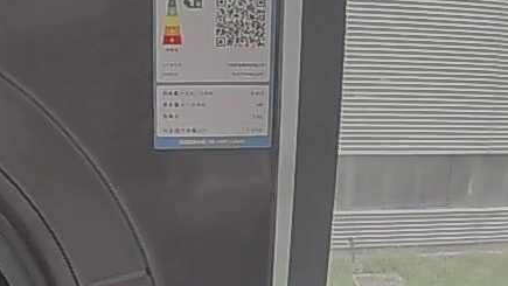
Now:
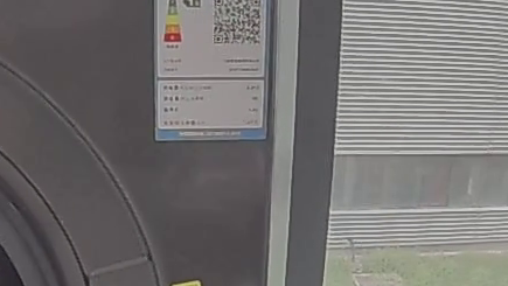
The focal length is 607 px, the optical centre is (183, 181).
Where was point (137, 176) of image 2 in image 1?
[134, 186]
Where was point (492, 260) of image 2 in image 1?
[494, 265]
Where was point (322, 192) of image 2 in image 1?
[326, 192]
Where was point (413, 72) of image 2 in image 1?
[415, 73]
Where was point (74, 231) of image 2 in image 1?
[69, 242]
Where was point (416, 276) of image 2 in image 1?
[418, 280]
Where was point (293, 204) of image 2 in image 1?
[294, 209]
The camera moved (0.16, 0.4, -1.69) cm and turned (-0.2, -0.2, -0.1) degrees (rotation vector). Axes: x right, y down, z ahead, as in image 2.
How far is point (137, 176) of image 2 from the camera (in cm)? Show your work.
Match in image 1: (134, 186)
Lens distortion: small
Without the rotation = (134, 186) rotated by (0.2, 0.2, 0.1) degrees = (136, 184)
Disparity in y = 184 − 176 = 8 px, too small to triangulate
Depth ≈ 36.8 cm
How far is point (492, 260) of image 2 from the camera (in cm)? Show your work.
Match in image 1: (494, 265)
Lens distortion: too large to triangulate
Depth ≈ 113.4 cm
